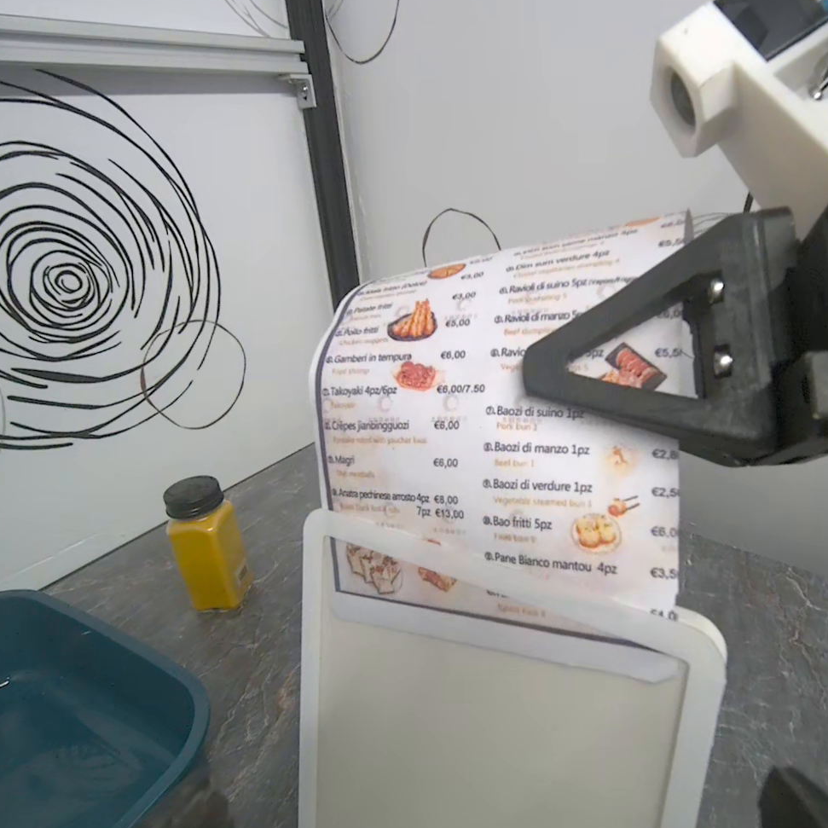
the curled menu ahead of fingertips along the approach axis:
108mm
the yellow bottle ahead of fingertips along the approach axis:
323mm
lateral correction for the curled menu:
right by 11mm
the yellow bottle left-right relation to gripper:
left
